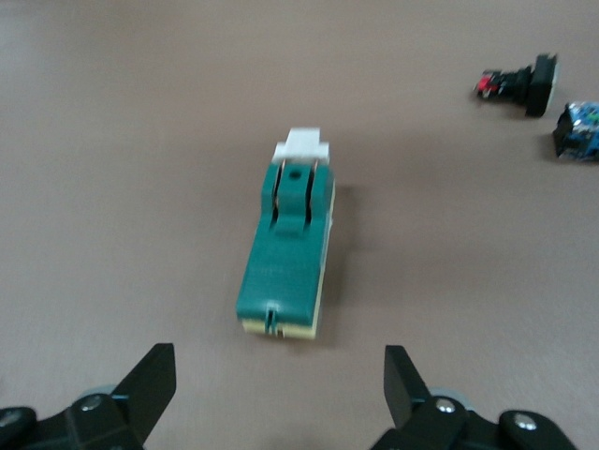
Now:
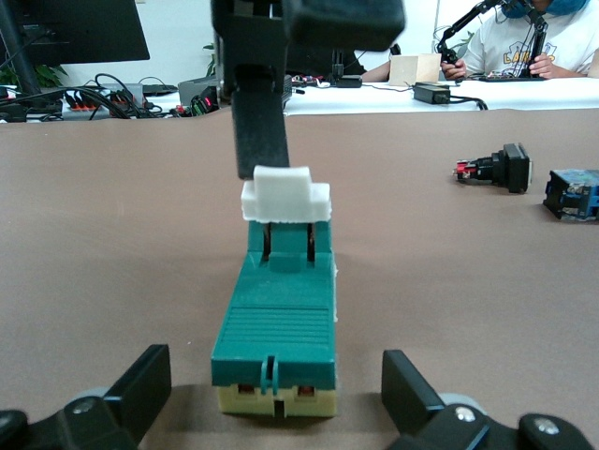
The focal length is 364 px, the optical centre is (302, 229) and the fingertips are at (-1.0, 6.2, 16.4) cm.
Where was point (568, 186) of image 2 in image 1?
[573, 127]
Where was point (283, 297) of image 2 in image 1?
[282, 263]
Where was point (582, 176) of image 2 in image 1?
[594, 115]
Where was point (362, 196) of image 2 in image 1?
[378, 117]
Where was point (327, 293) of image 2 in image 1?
[314, 260]
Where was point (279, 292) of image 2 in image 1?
[280, 257]
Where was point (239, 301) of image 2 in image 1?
[253, 265]
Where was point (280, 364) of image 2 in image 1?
[276, 315]
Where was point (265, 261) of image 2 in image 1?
[273, 225]
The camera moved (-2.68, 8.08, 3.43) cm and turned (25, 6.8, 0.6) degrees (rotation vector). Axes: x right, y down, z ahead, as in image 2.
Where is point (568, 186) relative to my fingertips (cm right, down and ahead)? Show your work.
Match in image 1: (573, 127)
Lens distortion: small
Without the rotation = (573, 127) rotated by (-25, -6.8, -0.6) degrees = (505, 288)
Parallax in y = 288 - 186 = 102 px
Pixels from centre = 288 - 229 = 59 px
Depth = (focal length * move down - pixels from centre * move ahead) / parallax = (364 * 8.08 - 59 * 3.43) / 102 = (2941.12 - 202.37) / 102 = 2738.75 / 102 = 26.9 cm
Right of the camera ≈ 19.9 cm
Down from the camera ≈ -3.2 cm
From the fingertips = (right, down, depth) - fingertips = (19.9, -3.2, 26.9) - (-1.0, 6.2, 16.4) = (20.9, -9.4, 10.5) cm
Would closing now pinch that exact spot? no
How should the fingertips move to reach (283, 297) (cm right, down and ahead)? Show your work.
Match in image 1: (282, 263)
Lens distortion: small
Without the rotation = (282, 263) rotated by (-25, -6.8, -0.6) degrees = (232, 445)
Parallax in y = 445 - 297 = 148 px
Pixels from centre = 445 - 229 = 216 px
Depth = (focal length * move down - pixels from centre * move ahead) / parallax = (364 * 8.08 - 216 * 3.43) / 148 = (2941.12 - 740.88) / 148 = 2200.24 / 148 = 14.9 cm
Right of the camera = (x - centre x) * depth / focal length = (283 - 302) * 14.9 / 364 = -0.8 cm
Down from the camera = (y - centre y) * depth / focal length = (297 - 229) * 14.9 / 364 = 2.8 cm
From the fingertips = (right, down, depth) - fingertips = (-0.8, 2.8, 14.9) - (-1.0, 6.2, 16.4) = (0.2, -3.4, -1.5) cm
Would closing now pinch that exact spot? no
